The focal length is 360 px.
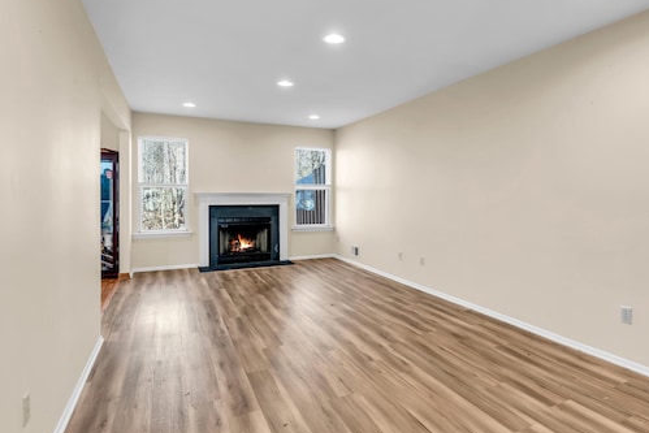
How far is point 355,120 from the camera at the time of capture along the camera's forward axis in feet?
20.8

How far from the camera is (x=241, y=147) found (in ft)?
21.8

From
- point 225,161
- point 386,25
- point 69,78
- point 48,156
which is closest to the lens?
point 48,156

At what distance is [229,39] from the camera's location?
10.1 feet

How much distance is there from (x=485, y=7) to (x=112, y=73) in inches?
145

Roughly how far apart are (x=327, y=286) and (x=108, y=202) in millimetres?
3586

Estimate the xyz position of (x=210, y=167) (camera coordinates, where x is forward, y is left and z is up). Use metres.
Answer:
(6.47, 1.96, 0.87)

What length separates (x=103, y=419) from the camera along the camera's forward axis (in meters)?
2.22

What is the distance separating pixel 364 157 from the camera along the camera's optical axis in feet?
20.5

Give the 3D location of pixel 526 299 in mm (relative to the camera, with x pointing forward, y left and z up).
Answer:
(3377, -1932, -791)

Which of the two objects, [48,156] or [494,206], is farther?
[494,206]

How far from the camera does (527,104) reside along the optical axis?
10.7 ft

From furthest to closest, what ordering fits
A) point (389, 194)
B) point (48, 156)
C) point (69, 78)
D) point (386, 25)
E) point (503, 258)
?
point (389, 194)
point (503, 258)
point (386, 25)
point (69, 78)
point (48, 156)

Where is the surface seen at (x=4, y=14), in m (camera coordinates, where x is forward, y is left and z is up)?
(1.36, 1.13, 0.72)

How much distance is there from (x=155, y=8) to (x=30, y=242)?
72.6 inches

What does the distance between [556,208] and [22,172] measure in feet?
11.8

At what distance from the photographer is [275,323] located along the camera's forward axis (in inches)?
146

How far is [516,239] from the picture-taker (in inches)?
136

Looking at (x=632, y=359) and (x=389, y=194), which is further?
(x=389, y=194)

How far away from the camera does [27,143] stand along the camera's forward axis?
5.27 ft

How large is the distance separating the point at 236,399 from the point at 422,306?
2439 millimetres

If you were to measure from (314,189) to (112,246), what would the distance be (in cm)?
347

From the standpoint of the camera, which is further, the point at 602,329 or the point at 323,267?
the point at 323,267
